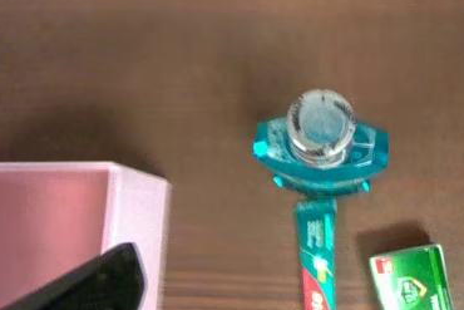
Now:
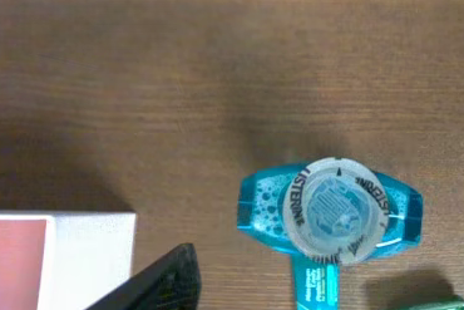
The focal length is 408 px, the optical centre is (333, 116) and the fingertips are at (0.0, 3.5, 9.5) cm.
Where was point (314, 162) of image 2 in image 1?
[307, 92]
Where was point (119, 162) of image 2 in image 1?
[153, 138]
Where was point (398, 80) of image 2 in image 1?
[381, 71]
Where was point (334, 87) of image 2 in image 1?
[329, 76]
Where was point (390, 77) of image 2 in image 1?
[375, 69]
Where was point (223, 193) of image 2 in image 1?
[239, 162]
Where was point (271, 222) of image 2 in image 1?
[278, 150]
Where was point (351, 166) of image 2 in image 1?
[331, 94]
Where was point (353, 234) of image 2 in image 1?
[332, 136]
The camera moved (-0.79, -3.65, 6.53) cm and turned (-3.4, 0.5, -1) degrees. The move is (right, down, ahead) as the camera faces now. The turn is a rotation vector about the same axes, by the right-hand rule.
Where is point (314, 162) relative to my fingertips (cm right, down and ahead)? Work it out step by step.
In image 1: (307, 92)
Lens distortion: small
With the camera's turn undone = (307, 92) rotated by (3.4, -0.5, 1) degrees = (304, 67)
Disparity in y = 67 - 162 = -95 px
Pixels from centre = 67 - 116 = -49 px
Depth = (focal length * move down - pixels from centre * move ahead) / disparity = (408 * (-3.65) - (-49) * 6.53) / (-95) = (-1489.2 - (-319.97)) / (-95) = -1169.23 / (-95) = 12.3 cm
Right of the camera = (x - centre x) * depth / focal length = (314 - 333) * 12.3 / 408 = -0.6 cm
Down from the camera = (y - centre y) * depth / focal length = (162 - 116) * 12.3 / 408 = 1.4 cm
Offset = (right, down, depth) - fingertips = (-0.6, 1.4, 12.3) - (0.0, 3.5, 9.5) = (-0.6, -2.1, 2.8) cm
Between the fingers? no
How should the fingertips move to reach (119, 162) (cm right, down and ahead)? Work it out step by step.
In image 1: (153, 138)
Lens distortion: small
With the camera's turn undone = (153, 138) rotated by (3.4, -0.5, 1) degrees = (149, 111)
Disparity in y = 111 - 162 = -51 px
Pixels from centre = 111 - 116 = -5 px
Depth = (focal length * move down - pixels from centre * move ahead) / disparity = (408 * (-3.65) - (-5) * 6.53) / (-51) = (-1489.2 - (-32.65)) / (-51) = -1456.55 / (-51) = 28.6 cm
Right of the camera = (x - centre x) * depth / focal length = (119 - 333) * 28.6 / 408 = -15.0 cm
Down from the camera = (y - centre y) * depth / focal length = (162 - 116) * 28.6 / 408 = 3.2 cm
Offset = (right, down, depth) - fingertips = (-15.0, 3.2, 28.6) - (0.0, 3.5, 9.5) = (-15.0, -0.3, 19.1) cm
Between the fingers? no
